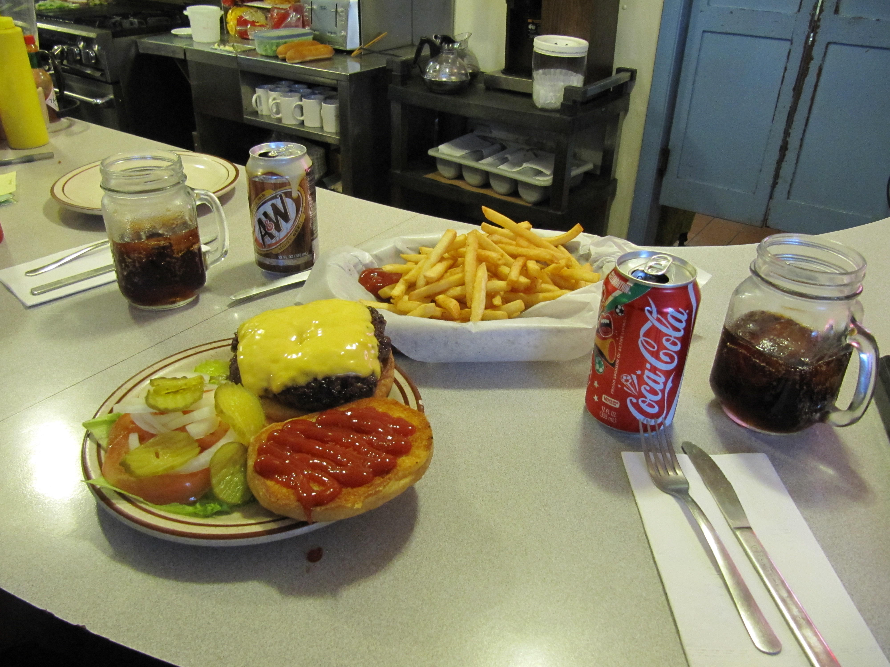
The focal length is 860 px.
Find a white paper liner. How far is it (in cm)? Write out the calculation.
Pixel: (476, 340)
Opposite edges: (298, 297), (700, 283)
Size in the image = sqrt((700 - 298)**2 + (297 - 283)**2) = 402 px
True size ~ 31.4 cm
Distance from the camera = focal length * true size / size in the image = 860 * 31.4 / 402 = 67.2 cm
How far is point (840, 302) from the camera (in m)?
0.556
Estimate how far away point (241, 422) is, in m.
0.546
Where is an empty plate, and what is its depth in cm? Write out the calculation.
Pixel: (91, 189)
Opposite edges: (50, 193), (237, 168)
Size in the image = sqrt((237 - 50)**2 + (193 - 168)**2) = 189 px
True size ~ 21.2 cm
Distance from the camera = focal length * true size / size in the image = 860 * 21.2 / 189 = 96.5 cm
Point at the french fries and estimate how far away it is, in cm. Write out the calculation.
Pixel: (484, 274)
Opposite edges: (361, 301), (589, 265)
Size in the image = sqrt((589 - 361)**2 + (301 - 265)**2) = 231 px
True size ~ 19.3 cm
Distance from the camera = focal length * true size / size in the image = 860 * 19.3 / 231 = 71.9 cm
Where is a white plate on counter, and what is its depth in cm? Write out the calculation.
Pixel: (201, 527)
Opposite edges: (89, 485), (423, 410)
Size in the image = sqrt((423 - 89)**2 + (485 - 410)**2) = 342 px
True size ~ 20.3 cm
Distance from the camera = focal length * true size / size in the image = 860 * 20.3 / 342 = 51.0 cm
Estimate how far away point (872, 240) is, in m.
0.879
